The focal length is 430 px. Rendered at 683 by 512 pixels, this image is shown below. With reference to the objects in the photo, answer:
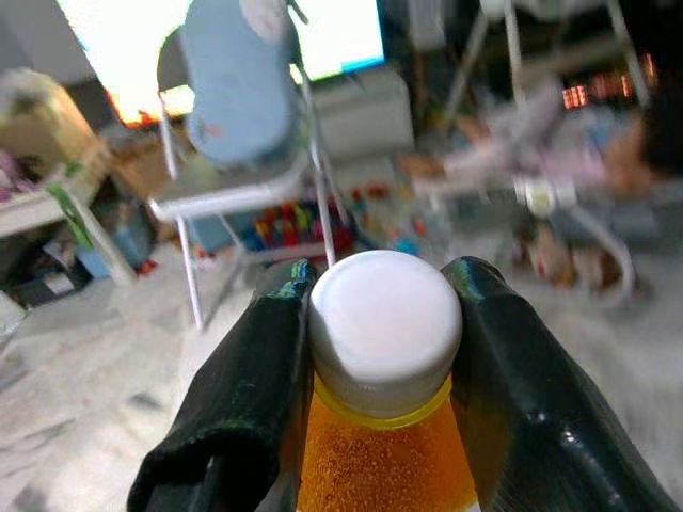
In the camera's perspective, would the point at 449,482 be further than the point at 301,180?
No

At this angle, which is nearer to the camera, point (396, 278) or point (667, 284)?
point (396, 278)

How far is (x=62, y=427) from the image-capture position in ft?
3.52

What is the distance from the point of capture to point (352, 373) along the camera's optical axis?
0.228ft

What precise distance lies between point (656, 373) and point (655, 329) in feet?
0.38

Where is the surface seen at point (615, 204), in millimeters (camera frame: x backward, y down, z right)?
(-935, -106, 588)

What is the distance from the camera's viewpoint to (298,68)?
107.6 cm

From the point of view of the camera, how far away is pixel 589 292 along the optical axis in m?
1.03

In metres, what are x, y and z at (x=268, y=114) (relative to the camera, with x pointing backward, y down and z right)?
(-1.038, -0.332, -0.179)

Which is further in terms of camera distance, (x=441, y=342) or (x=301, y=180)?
(x=301, y=180)

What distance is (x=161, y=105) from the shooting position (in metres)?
1.17

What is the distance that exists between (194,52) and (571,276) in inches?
42.89

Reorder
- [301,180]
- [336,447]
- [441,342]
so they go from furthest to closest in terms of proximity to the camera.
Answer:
[301,180], [336,447], [441,342]

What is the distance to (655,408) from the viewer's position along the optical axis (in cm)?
82.8

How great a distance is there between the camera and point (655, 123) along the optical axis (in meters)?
0.88

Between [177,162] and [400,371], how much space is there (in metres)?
1.26

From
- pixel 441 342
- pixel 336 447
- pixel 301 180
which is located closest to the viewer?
pixel 441 342

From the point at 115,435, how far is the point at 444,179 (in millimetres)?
1018

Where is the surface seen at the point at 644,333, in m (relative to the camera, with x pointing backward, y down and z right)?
(-0.937, 0.173, 0.650)

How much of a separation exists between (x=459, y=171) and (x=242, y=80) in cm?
57.7

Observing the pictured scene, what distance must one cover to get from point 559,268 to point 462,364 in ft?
3.76

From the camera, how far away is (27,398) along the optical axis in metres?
1.18

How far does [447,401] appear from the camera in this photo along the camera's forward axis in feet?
0.28
